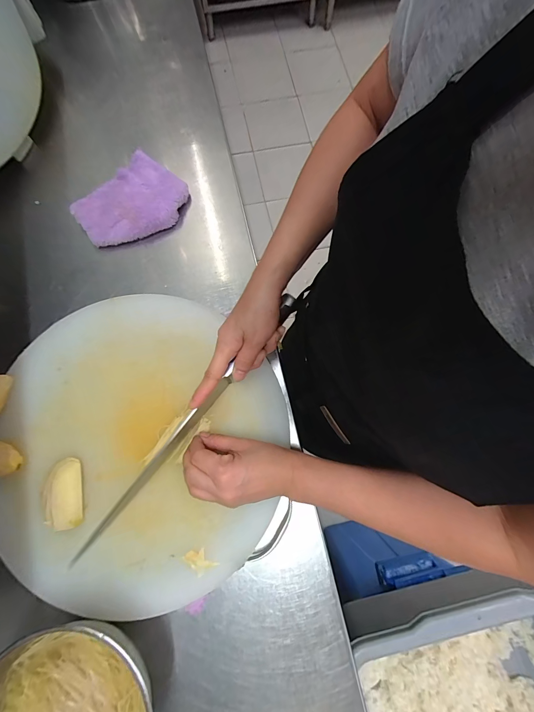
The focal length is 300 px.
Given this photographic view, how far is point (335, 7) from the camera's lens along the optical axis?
1.544m

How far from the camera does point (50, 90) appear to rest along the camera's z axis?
48.6 cm

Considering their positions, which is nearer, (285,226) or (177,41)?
(285,226)

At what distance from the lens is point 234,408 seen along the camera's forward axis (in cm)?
37.7

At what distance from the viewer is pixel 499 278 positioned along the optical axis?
143 millimetres

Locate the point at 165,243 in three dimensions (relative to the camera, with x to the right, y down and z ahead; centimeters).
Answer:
(-14.9, -16.5, 43.8)

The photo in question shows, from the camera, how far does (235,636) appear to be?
13.27 inches

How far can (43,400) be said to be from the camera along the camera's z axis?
0.372 m

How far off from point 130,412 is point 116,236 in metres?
0.249

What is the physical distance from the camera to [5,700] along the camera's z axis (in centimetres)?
28.7

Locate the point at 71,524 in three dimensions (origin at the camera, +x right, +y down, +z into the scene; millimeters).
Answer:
(-217, 187, 332)

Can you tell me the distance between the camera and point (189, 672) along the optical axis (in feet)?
1.089

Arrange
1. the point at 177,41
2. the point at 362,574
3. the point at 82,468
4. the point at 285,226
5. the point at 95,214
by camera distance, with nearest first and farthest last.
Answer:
the point at 285,226 < the point at 82,468 < the point at 95,214 < the point at 177,41 < the point at 362,574

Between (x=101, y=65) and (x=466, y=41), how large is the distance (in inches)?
25.13

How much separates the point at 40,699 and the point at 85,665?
0.047m

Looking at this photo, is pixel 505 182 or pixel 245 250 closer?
pixel 505 182

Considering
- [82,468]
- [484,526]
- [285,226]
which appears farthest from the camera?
[82,468]

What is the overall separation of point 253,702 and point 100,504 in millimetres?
271

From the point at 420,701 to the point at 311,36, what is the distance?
2498mm

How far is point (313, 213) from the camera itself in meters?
0.308

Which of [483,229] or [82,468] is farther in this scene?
[82,468]

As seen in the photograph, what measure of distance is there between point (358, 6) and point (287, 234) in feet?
6.882

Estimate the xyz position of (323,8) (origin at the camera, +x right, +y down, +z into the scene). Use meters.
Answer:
(0.291, -1.783, 1.535)
